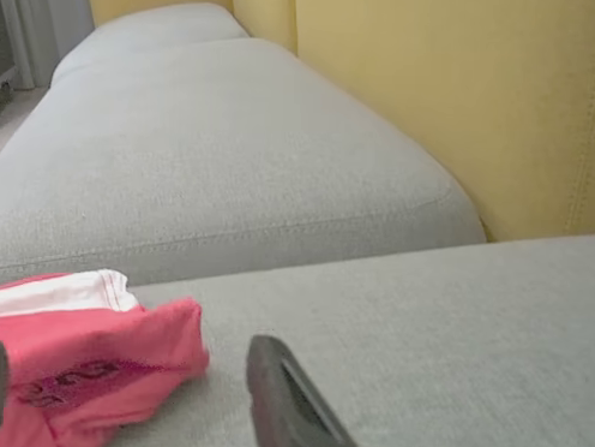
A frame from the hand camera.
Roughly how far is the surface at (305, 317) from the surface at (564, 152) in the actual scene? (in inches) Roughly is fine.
~13 inches.
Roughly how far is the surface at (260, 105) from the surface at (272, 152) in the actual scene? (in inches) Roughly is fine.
~7 inches.
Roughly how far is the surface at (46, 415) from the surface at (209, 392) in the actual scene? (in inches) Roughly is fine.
~3 inches.
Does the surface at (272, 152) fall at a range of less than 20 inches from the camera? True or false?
False.
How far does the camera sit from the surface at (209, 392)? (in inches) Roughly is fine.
~10 inches.
